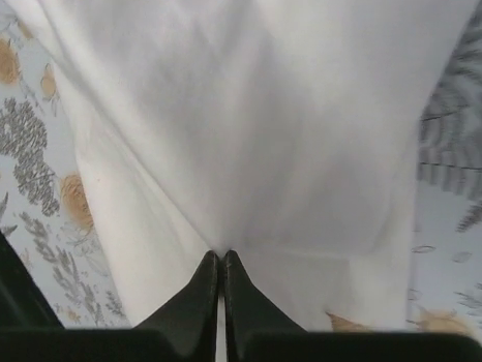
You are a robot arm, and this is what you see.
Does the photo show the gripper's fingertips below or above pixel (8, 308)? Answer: above
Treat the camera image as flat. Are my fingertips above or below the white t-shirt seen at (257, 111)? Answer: below
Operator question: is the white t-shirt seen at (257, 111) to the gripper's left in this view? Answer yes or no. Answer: no
